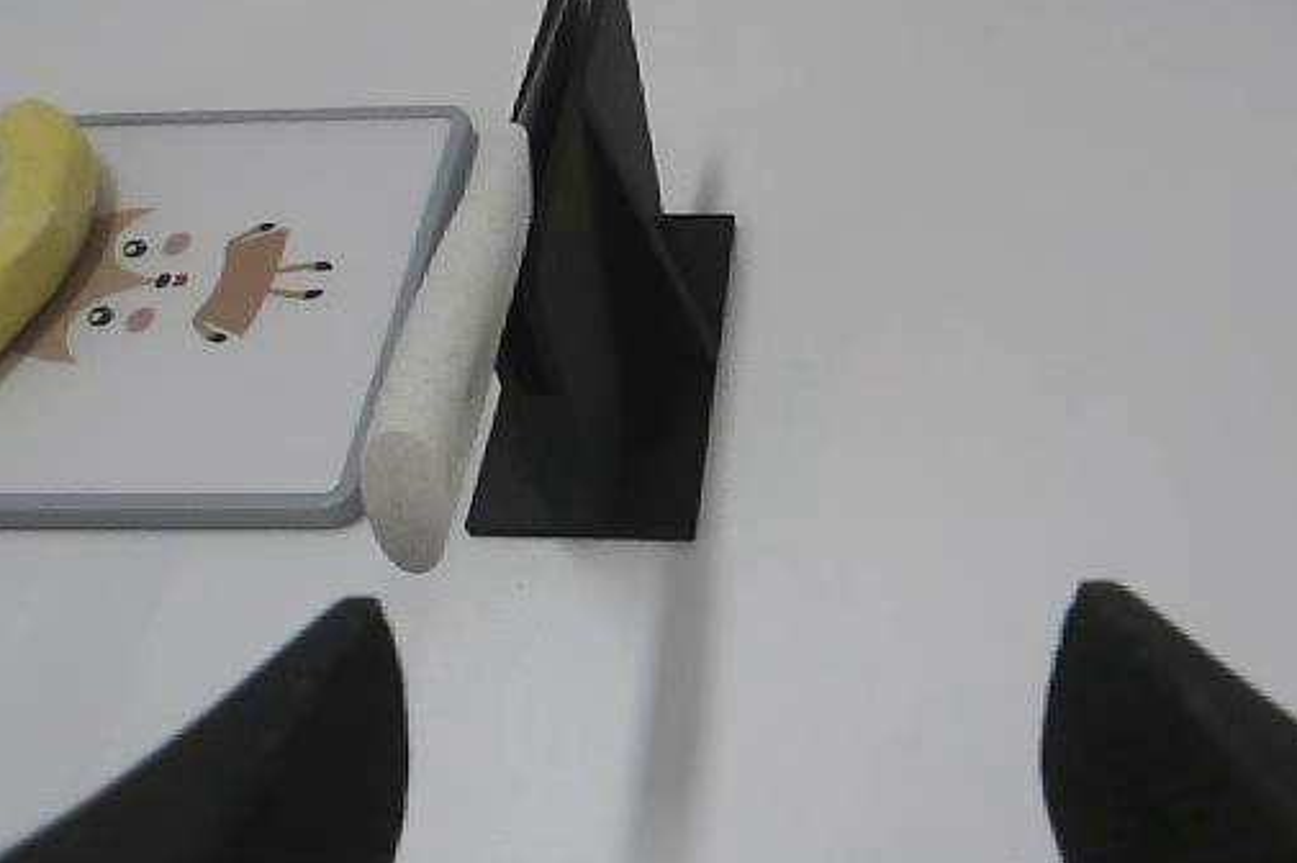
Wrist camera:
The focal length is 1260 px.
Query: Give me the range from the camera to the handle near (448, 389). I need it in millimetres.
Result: Approx. 274mm
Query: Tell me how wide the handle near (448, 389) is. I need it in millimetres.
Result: Approx. 22mm
